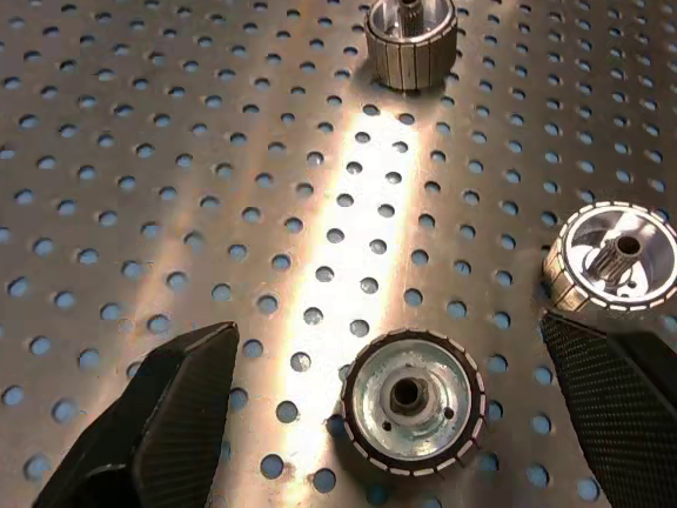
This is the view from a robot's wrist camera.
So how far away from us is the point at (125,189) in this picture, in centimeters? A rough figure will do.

17 cm.

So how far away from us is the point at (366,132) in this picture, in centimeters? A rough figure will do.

19 cm.

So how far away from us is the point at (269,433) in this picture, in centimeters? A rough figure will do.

14 cm.

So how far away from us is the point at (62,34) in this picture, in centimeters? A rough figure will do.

21 cm.

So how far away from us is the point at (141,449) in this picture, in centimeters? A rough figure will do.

6 cm.

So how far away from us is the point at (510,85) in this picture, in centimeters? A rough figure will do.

21 cm.

